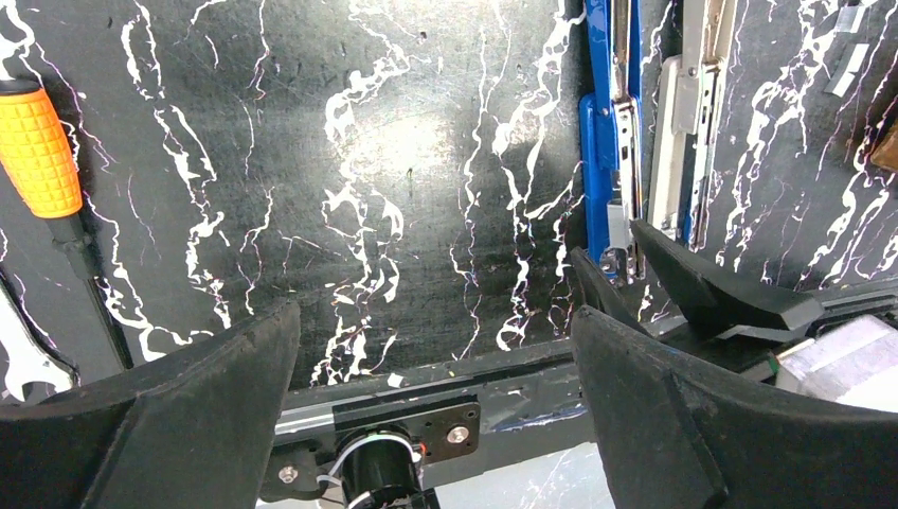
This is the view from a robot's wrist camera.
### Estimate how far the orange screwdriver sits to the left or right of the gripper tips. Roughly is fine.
Left: 189mm.

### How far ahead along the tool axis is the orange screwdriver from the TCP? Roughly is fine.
93mm.

